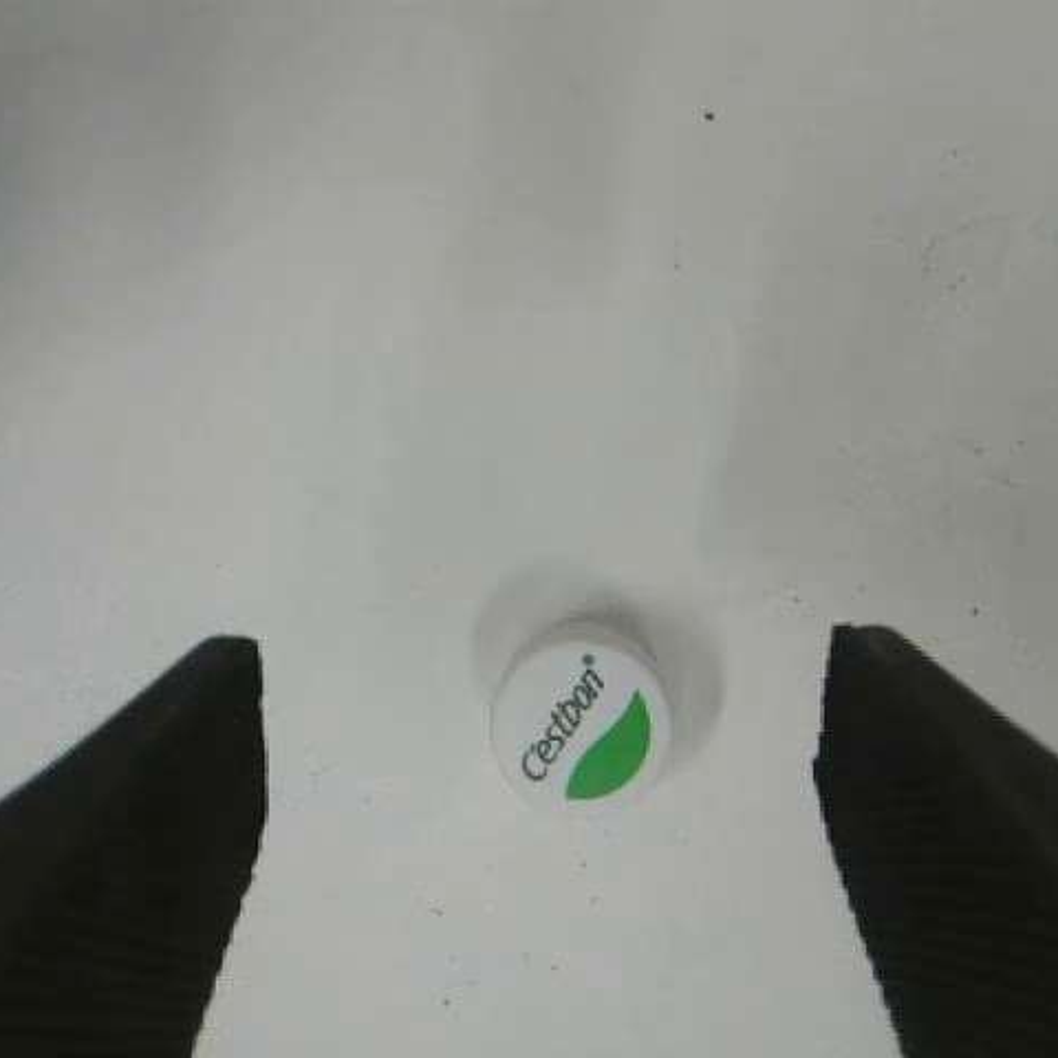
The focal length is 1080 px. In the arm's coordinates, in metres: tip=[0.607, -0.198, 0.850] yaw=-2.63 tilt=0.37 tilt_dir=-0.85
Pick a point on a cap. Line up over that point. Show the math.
Cap: at (538, 739)
Spot straight below the gripper: (567, 617)
Error right in the image ≈ -0.004 m
Error up in the image ≈ -0.018 m
Image right, in the arm's axes = (cos(yaw), sin(yaw)) = (cos(-2.63), sin(-2.63)) = (-0.872, -0.490)
Image up, in the arm's axes = (-sin(yaw), cos(yaw)) = (0.490, -0.872)
Move = error right × image right + error up × image up = -0.004 × (-0.872, -0.490) + (-0.018) × (0.490, -0.872) = (-0.005, 0.018) m
Target = tip + move = (0.607, -0.198) + (-0.005, 0.018) = (0.602, -0.180) m
Length of the move = √((-0.005)² + 0.018²) = 0.019 m
Lined up to begin with (within 0.02 m)? 0.019 < 0.02, so yes
